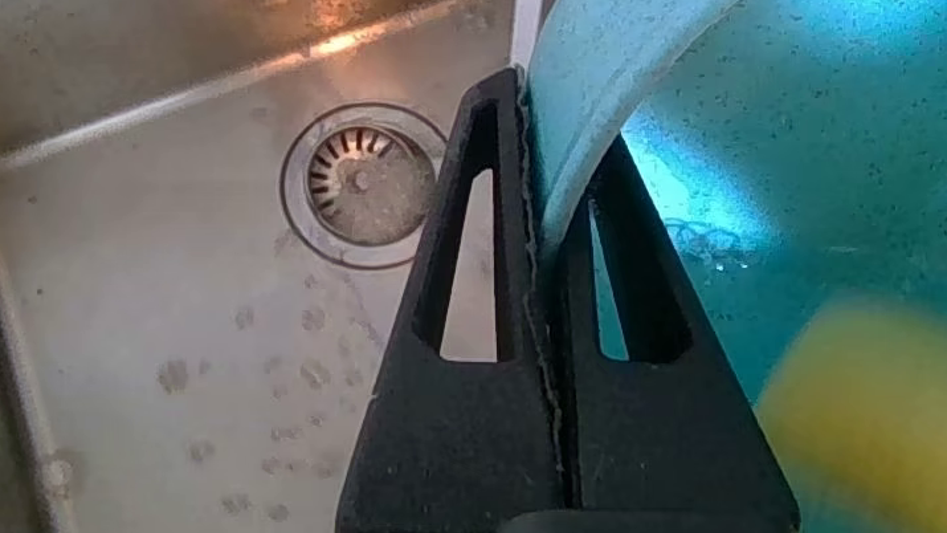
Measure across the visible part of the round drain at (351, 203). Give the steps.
Physical span ≈ 11.3 cm
Edges: (337, 262), (377, 104)
Span in pixels = √((377 − 337)² + (262 − 104)²) = 163 px
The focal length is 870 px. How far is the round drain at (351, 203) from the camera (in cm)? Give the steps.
Distance = focal length × physical span / span in pixels = 870 × 11.3 / 163 = 60.3 cm
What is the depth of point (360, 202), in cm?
56.4
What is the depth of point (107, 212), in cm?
54.6
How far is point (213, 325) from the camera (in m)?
0.521
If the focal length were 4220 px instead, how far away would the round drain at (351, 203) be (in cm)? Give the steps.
Distance = focal length × physical span / span in pixels = 4220 × 11.3 / 163 = 292.6 cm
